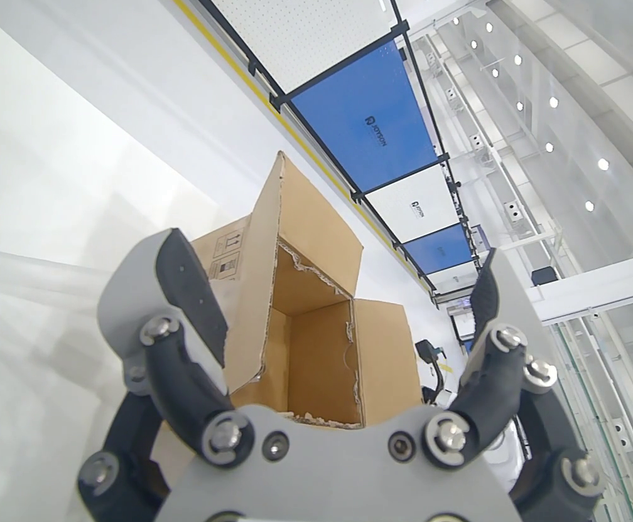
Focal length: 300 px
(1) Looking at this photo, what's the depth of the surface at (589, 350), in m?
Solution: 5.28
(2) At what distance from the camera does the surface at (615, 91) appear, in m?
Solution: 3.82
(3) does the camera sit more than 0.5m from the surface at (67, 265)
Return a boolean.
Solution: False
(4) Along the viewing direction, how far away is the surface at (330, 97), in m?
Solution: 2.24
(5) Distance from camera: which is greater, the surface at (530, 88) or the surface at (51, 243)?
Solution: surface at (530, 88)
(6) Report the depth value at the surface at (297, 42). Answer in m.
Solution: 1.90
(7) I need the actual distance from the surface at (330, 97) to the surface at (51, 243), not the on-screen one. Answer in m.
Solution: 2.32
